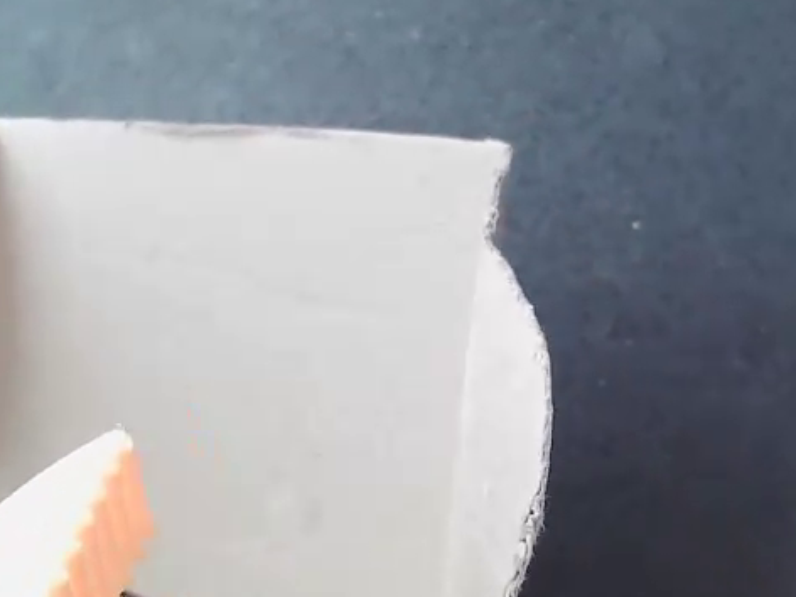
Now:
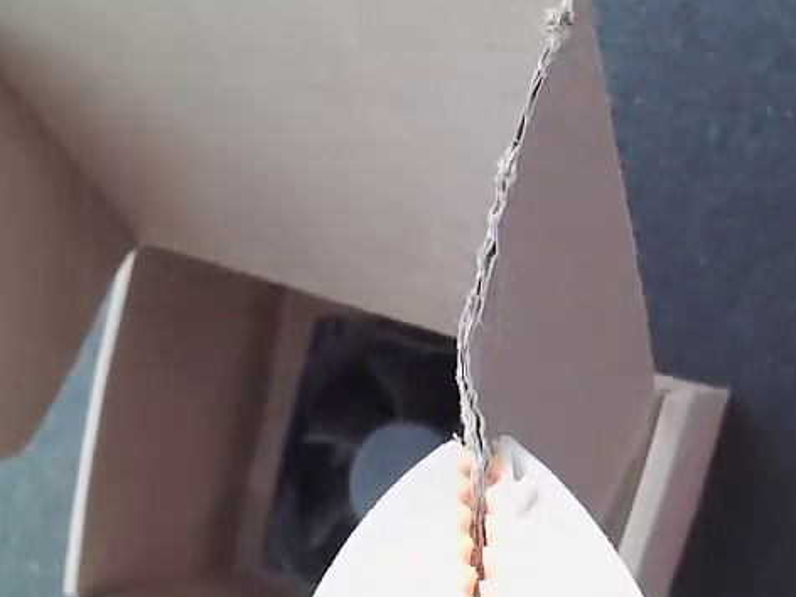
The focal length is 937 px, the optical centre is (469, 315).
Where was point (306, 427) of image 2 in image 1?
out of view
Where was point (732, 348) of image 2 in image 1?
out of view
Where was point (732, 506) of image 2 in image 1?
out of view
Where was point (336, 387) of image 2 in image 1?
out of view
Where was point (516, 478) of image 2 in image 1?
out of view
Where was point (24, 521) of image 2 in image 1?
out of view
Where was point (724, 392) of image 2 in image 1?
out of view
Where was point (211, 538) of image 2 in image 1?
out of view
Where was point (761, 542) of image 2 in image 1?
out of view
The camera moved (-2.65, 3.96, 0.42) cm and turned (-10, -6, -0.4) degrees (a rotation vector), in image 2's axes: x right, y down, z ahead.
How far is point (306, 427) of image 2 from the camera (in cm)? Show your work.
Same point in image 1: out of view, so can't triangulate
Depth ≈ 31.6 cm
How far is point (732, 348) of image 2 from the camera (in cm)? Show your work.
Same point in image 1: out of view, so can't triangulate
Depth ≈ 29.1 cm
